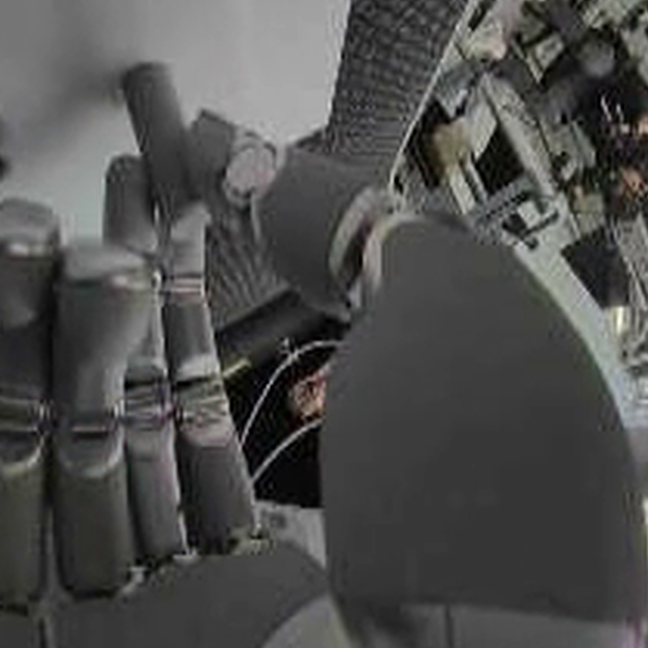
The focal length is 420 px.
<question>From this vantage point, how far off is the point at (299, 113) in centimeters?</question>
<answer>20.1</answer>
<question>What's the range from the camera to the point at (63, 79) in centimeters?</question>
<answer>9.3</answer>
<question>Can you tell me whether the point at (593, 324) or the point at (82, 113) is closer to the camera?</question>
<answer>point at (82, 113)</answer>
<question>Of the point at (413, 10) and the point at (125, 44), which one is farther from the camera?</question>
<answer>point at (413, 10)</answer>
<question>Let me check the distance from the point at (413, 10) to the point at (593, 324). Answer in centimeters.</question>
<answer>327.2</answer>
